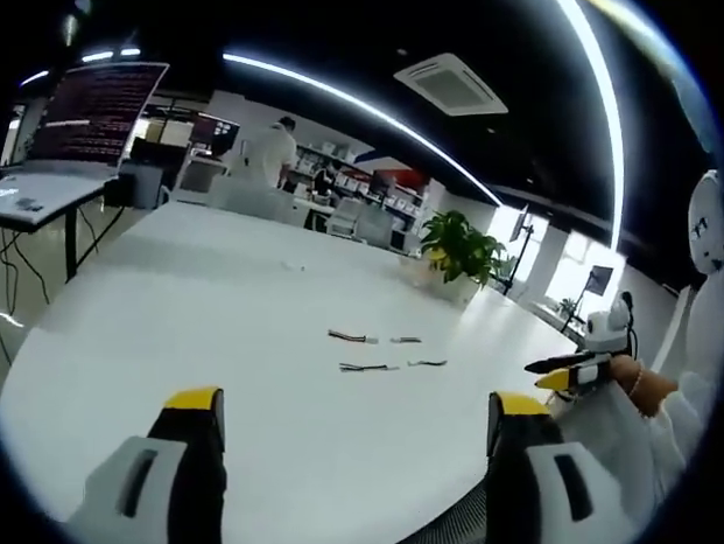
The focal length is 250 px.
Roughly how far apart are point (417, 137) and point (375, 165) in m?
1.996

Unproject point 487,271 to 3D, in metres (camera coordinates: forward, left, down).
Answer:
(0.825, -0.464, -0.005)

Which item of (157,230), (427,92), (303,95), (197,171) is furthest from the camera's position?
(303,95)

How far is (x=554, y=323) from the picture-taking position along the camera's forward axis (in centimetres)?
253.9

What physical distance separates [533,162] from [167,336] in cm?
460.3

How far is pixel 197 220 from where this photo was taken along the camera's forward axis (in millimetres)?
701

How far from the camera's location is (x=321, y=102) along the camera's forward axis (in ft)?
13.823

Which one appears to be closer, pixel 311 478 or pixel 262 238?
pixel 311 478

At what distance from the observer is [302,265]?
25.92 inches

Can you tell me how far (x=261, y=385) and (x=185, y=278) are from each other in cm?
26.5

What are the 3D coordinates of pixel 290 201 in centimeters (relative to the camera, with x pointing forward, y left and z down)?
(119.4, 36.4, -36.4)

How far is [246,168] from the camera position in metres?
2.220

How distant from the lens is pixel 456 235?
0.844 m

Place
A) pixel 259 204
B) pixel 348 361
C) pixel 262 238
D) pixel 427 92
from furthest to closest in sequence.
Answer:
1. pixel 427 92
2. pixel 259 204
3. pixel 262 238
4. pixel 348 361

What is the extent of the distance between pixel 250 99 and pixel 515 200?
669.1 cm

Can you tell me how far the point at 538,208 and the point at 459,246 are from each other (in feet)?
18.275

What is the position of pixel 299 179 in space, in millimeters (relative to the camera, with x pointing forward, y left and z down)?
(5405, 1482, -2196)

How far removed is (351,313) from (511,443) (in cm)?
43.4

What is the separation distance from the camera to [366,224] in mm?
2987

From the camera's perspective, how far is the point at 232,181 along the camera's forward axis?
3.306 feet

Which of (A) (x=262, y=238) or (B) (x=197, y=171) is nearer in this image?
(A) (x=262, y=238)

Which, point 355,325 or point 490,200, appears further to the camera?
point 490,200

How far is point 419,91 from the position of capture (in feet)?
7.685
